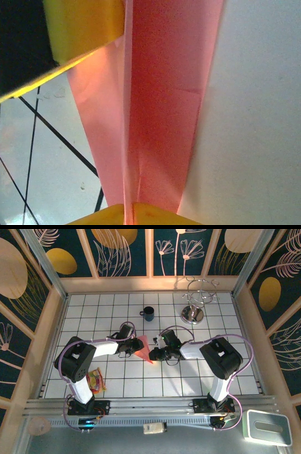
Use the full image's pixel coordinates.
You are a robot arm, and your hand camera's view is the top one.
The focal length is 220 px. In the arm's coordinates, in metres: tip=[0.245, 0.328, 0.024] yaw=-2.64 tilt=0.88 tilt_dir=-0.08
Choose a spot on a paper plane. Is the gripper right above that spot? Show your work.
Paper plane: pixel (163, 82)
Where the gripper would land: (149, 206)
Gap right in the picture ≈ 0.012 m
Gap up in the picture ≈ 0.055 m
Picture right, in the arm's axes = (cos(yaw), sin(yaw)) = (cos(-2.64), sin(-2.64)) = (-0.877, -0.481)
Picture up, in the arm's axes = (-sin(yaw), cos(yaw)) = (0.481, -0.877)
Move = gap right * picture right + gap up * picture up = 0.012 * (-0.877, -0.481) + 0.055 * (0.481, -0.877) = (0.016, -0.054) m
Target = tip + move = (0.245, 0.328) + (0.016, -0.054) = (0.261, 0.274) m
Distance to move = sqrt(0.016^2 + (-0.054)^2) = 0.056 m
Lined up (within 0.02 m)? 0.056 >= 0.02, so no
